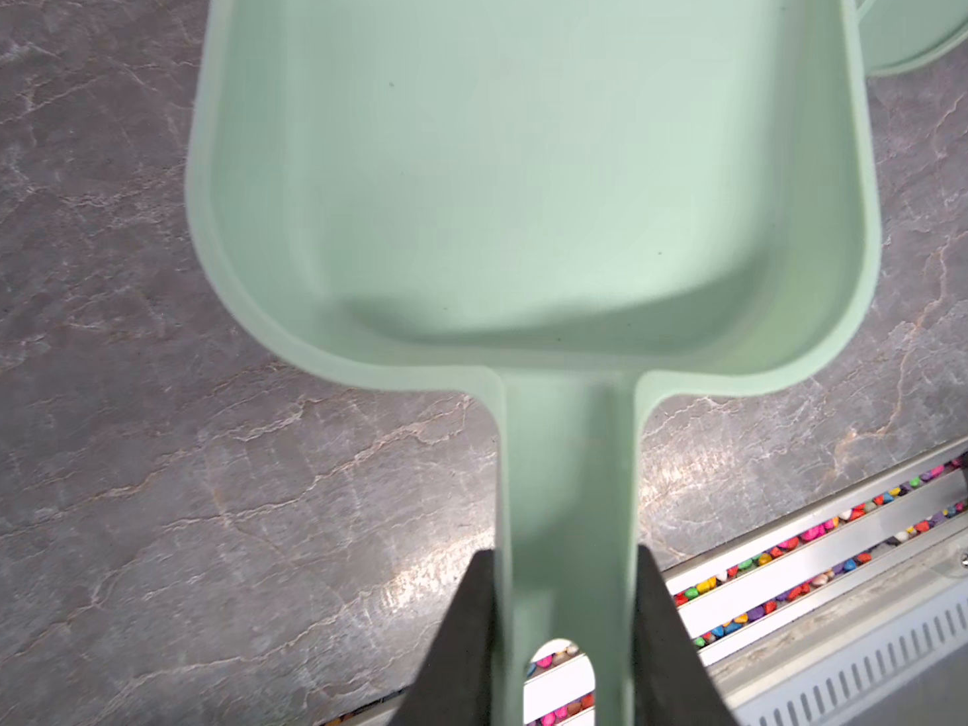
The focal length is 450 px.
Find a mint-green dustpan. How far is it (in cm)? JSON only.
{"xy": [531, 192], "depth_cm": 11.5}
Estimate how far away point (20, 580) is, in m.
0.23
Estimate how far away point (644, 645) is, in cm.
6.9
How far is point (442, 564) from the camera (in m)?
0.27
